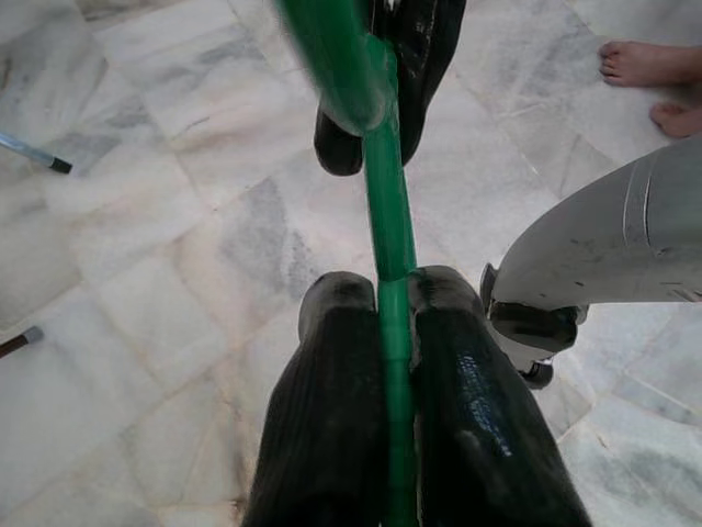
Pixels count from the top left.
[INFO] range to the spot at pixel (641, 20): 97.0 centimetres
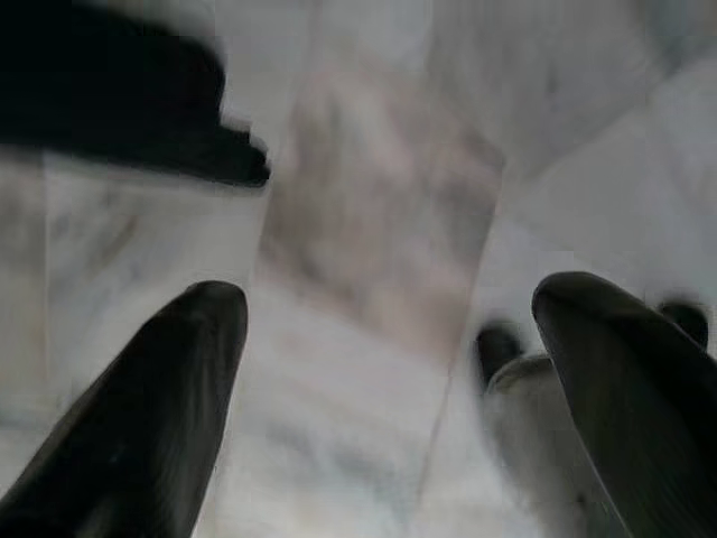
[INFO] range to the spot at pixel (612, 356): 7.2 centimetres
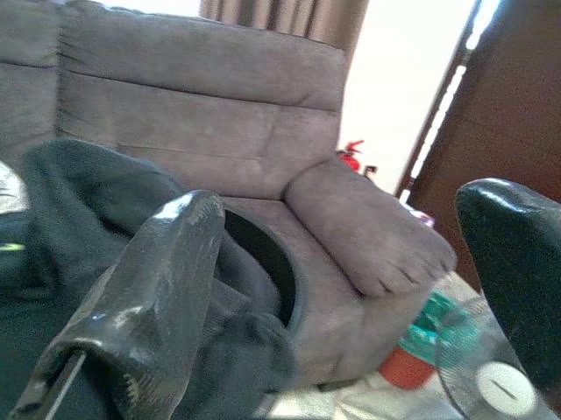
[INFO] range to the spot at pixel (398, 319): 95.6 centimetres
